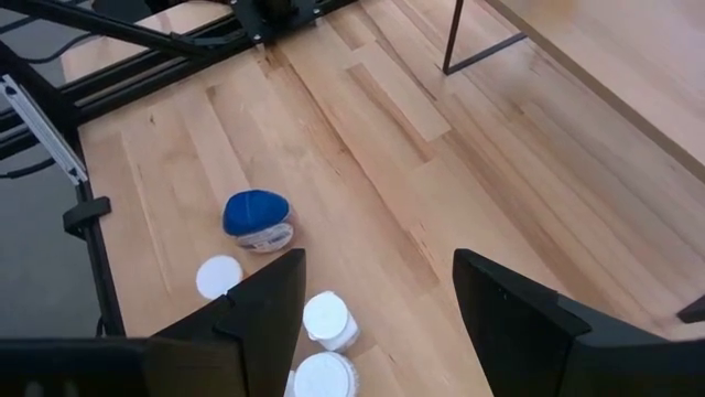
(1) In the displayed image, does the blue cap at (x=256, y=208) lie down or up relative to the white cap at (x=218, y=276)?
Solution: up
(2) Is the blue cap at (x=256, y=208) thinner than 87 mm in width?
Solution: yes
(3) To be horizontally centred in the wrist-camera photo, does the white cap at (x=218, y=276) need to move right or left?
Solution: right
